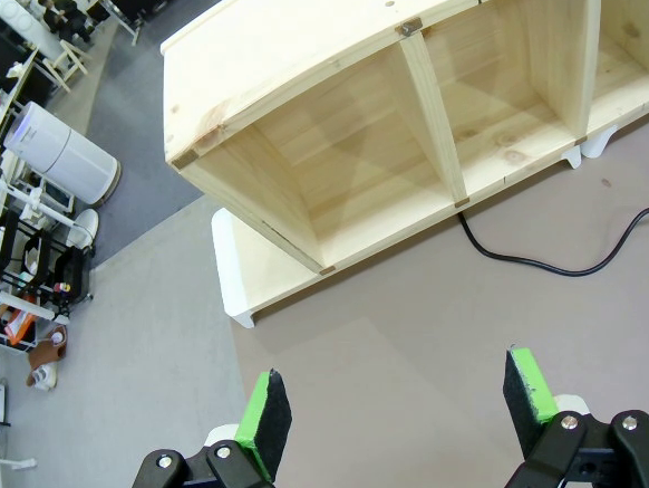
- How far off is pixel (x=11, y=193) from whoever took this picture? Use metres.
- It's roughly 1.84 m from the lens.
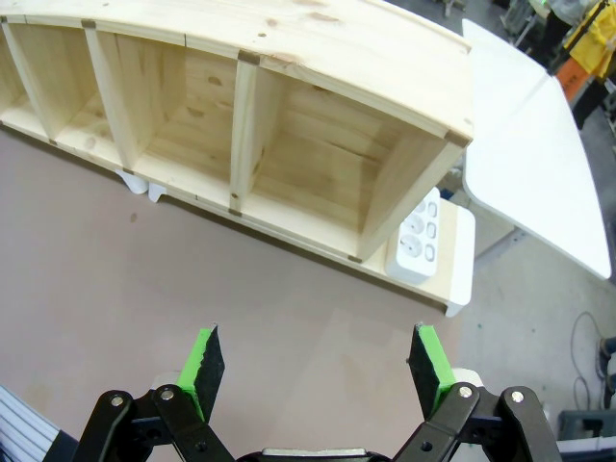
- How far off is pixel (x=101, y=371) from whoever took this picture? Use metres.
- It's roughly 0.41 m from the lens.
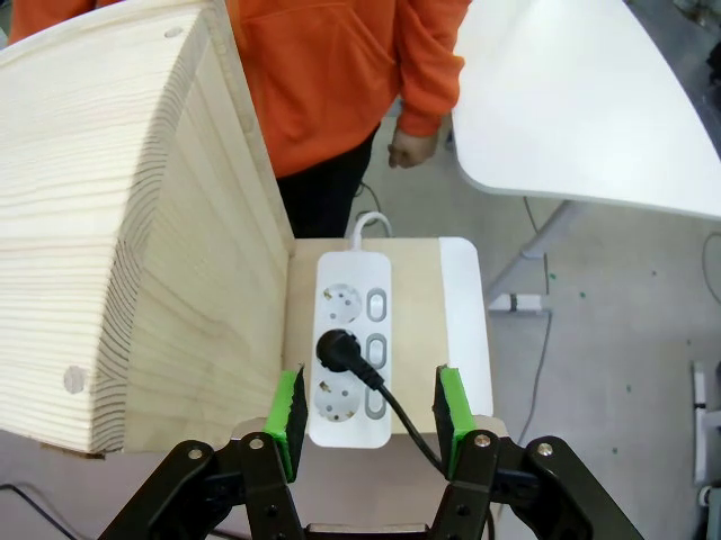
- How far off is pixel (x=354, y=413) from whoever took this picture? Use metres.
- It's roughly 0.33 m from the lens.
